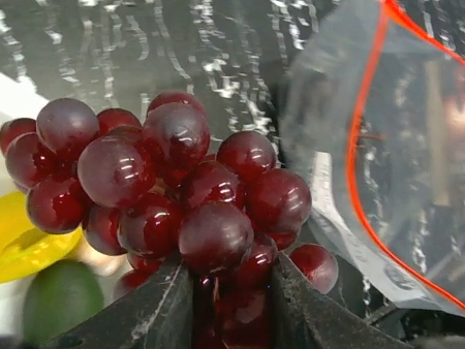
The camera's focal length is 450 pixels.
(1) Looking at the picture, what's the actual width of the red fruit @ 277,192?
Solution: Looks like 2.0 centimeters.
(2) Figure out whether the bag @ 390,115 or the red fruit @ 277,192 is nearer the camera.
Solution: That's the red fruit.
